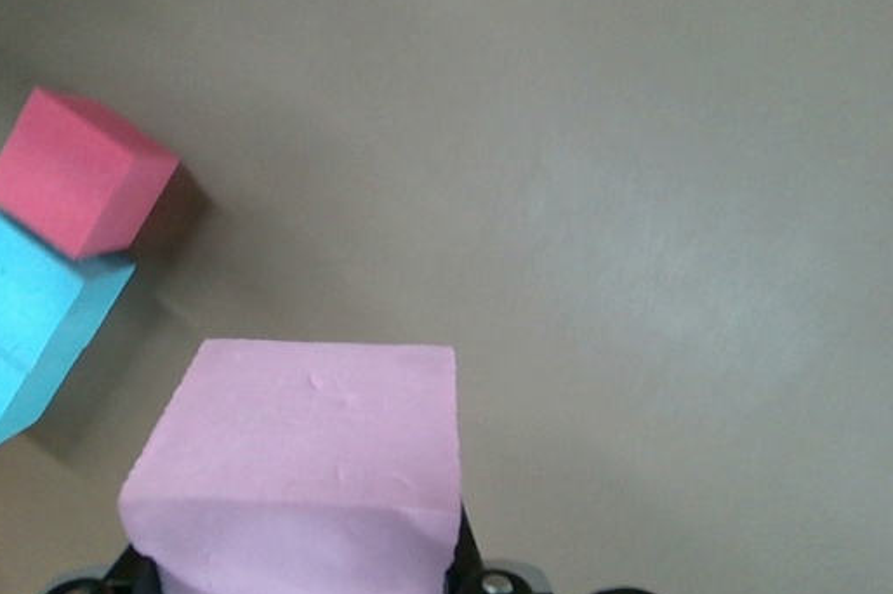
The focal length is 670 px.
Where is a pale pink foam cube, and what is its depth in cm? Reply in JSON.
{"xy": [291, 495], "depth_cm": 11.8}
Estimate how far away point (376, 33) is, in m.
0.35
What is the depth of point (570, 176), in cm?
35.4
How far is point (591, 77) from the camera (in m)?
0.35
